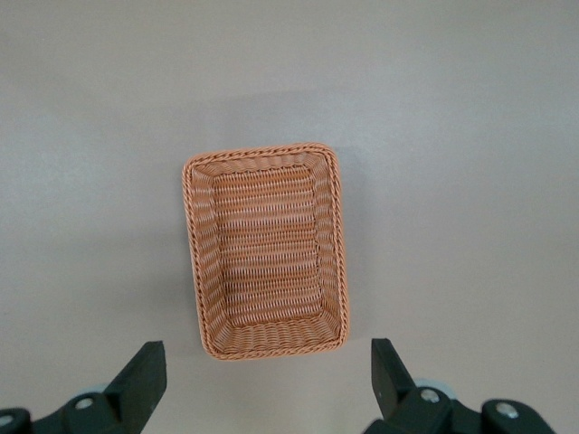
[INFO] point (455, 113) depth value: 59 cm
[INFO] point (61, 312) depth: 63 cm
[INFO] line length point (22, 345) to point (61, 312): 10 cm
